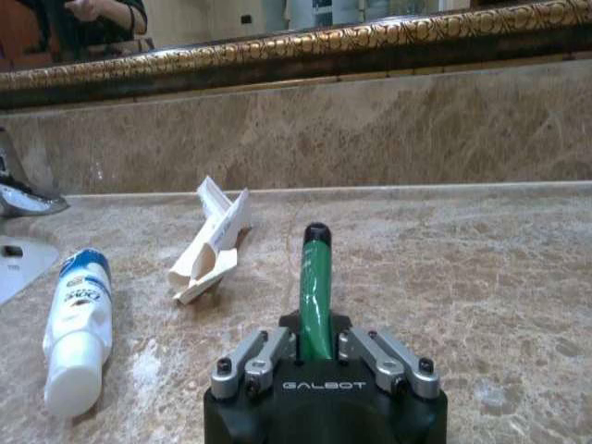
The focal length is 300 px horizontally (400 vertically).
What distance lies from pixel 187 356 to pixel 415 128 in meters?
0.38

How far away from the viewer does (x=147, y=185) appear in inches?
21.64

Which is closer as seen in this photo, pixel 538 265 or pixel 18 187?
pixel 538 265

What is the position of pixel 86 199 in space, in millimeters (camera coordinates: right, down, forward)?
(-392, -41, 557)

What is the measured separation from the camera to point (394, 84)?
0.43 m

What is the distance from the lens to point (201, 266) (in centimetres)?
26.8

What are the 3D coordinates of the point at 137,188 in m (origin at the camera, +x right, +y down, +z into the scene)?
(-0.295, -0.056, 0.555)

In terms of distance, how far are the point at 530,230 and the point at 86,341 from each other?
0.41 metres

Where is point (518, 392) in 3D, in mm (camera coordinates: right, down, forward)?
(124, 69, 167)

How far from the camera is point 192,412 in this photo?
17.6 centimetres

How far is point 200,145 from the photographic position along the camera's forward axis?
51.2cm

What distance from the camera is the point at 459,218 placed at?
35.8 centimetres

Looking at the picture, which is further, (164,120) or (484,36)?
(164,120)

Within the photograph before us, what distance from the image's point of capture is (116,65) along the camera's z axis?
1.603 feet

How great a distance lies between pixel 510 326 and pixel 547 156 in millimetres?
314

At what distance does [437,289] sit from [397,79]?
26.7 cm

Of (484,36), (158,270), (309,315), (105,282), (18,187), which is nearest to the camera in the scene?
(309,315)

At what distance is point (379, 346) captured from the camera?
0.16 meters

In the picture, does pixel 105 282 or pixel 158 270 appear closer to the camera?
pixel 105 282

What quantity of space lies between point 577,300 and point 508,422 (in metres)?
0.13

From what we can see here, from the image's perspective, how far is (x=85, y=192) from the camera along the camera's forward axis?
57.6cm

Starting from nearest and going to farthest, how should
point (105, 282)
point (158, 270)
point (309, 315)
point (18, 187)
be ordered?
1. point (309, 315)
2. point (105, 282)
3. point (158, 270)
4. point (18, 187)

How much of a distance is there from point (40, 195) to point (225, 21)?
1268mm
